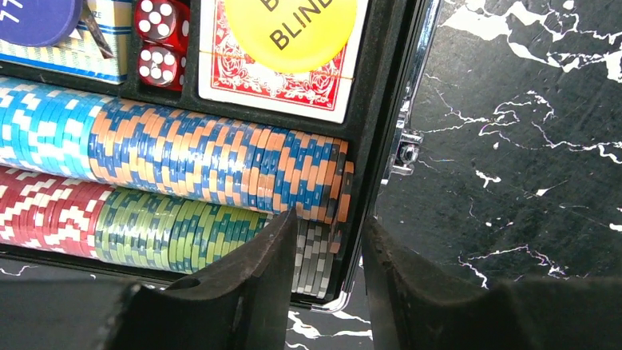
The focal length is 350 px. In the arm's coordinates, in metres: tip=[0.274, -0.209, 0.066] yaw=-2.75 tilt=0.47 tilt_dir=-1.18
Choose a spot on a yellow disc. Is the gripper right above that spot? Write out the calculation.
Yellow disc: pixel (290, 17)
Spot straight below the gripper: (326, 217)
Error right in the image ≈ -0.014 m
Error up in the image ≈ 0.079 m
Image right, in the arm's axes = (cos(yaw), sin(yaw)) = (cos(-2.75), sin(-2.75)) = (-0.924, -0.382)
Image up, in the arm's axes = (-sin(yaw), cos(yaw)) = (0.382, -0.924)
Move = error right × image right + error up × image up = -0.014 × (-0.924, -0.382) + 0.079 × (0.382, -0.924) = (0.043, -0.068) m
Goal = tip + move = (0.274, -0.209) + (0.043, -0.068) = (0.317, -0.277) m
Length of the move = √(0.043² + (-0.068)²) = 0.080 m
Lined up (within 0.02 m)? 0.080 ≥ 0.02, so no
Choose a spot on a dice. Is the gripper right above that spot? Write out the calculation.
Dice: pixel (160, 61)
Spot straight below the gripper: (326, 217)
Error right in the image ≈ -0.070 m
Error up in the image ≈ 0.063 m
Image right, in the arm's axes = (cos(yaw), sin(yaw)) = (cos(-2.75), sin(-2.75)) = (-0.924, -0.382)
Image up, in the arm's axes = (-sin(yaw), cos(yaw)) = (0.382, -0.924)
Move = error right × image right + error up × image up = -0.070 × (-0.924, -0.382) + 0.063 × (0.382, -0.924) = (0.089, -0.031) m
Goal = tip + move = (0.274, -0.209) + (0.089, -0.031) = (0.363, -0.240) m
Length of the move = √(0.089² + (-0.031)²) = 0.094 m
Lined up (within 0.02 m)? 0.094 ≥ 0.02, so no
